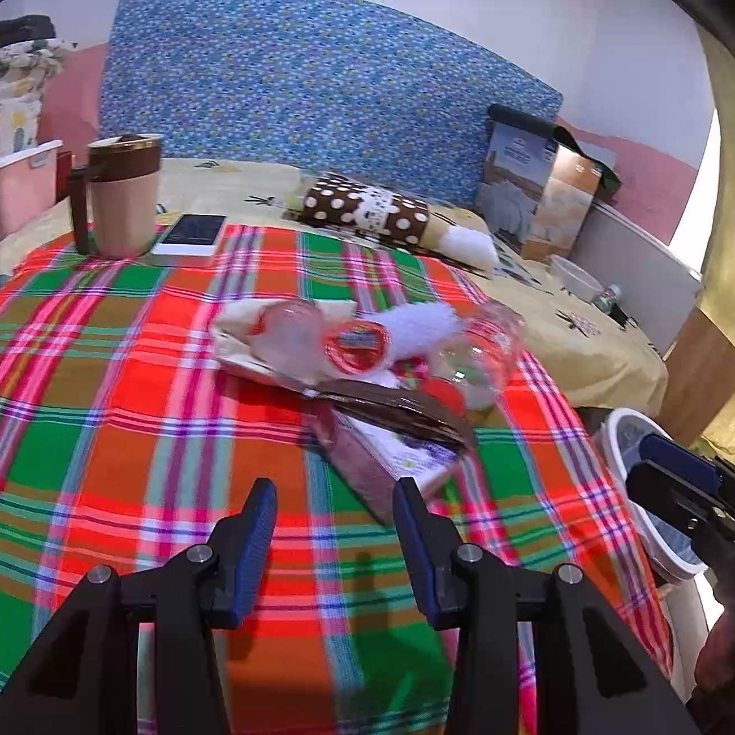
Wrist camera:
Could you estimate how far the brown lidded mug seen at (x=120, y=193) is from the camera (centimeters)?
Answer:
25.1 cm, roughly.
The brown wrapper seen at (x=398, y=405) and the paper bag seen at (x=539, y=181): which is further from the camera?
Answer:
That would be the paper bag.
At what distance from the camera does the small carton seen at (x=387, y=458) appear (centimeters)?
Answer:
Roughly 15.8 cm.
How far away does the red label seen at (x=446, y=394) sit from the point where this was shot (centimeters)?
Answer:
19.3 cm.
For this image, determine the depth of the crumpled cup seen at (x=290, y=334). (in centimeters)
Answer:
Depth: 19.5 cm.
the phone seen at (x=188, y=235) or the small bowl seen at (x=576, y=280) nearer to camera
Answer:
It's the phone.
